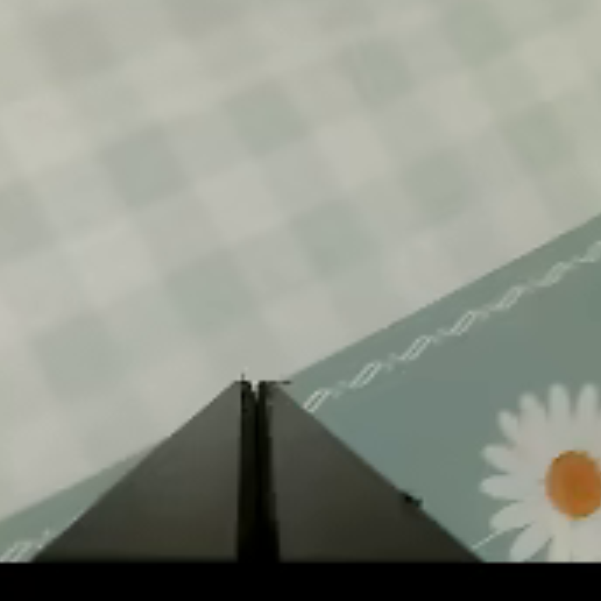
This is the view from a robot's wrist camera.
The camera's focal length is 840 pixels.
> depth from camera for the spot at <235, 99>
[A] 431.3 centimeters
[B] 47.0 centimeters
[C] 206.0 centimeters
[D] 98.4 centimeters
B
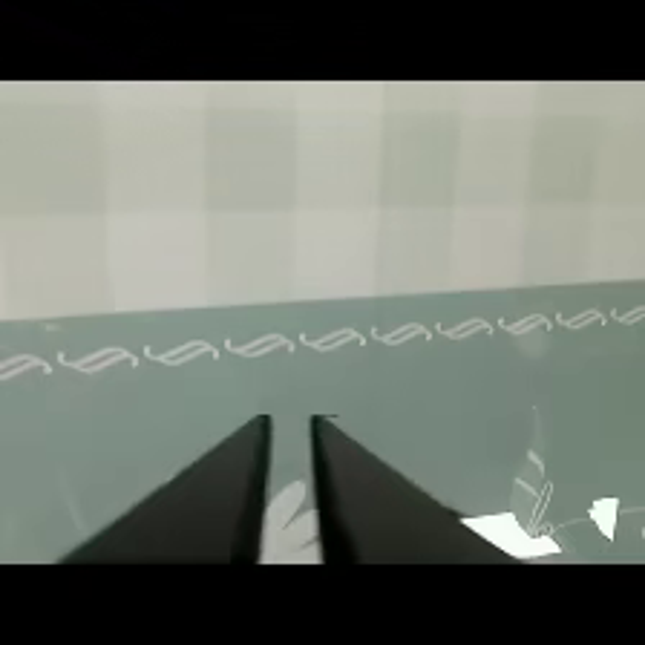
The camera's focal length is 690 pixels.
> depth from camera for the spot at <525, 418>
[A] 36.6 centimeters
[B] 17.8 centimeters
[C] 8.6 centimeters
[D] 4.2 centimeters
A
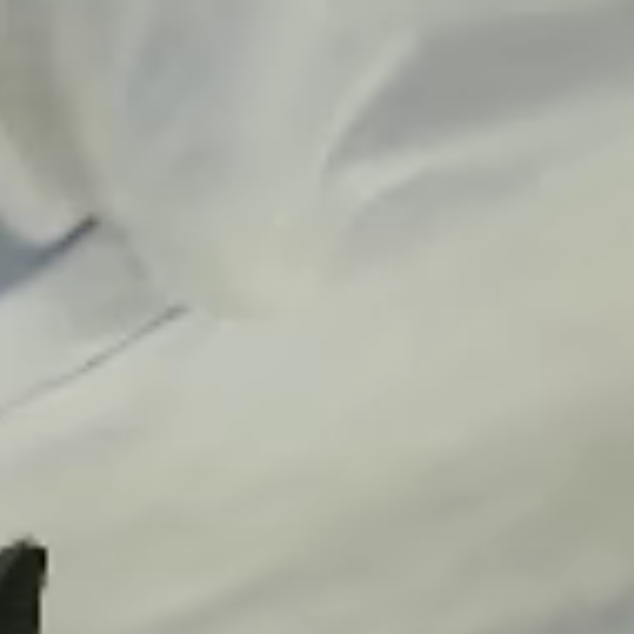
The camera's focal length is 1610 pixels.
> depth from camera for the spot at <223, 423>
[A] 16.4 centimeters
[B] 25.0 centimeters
B
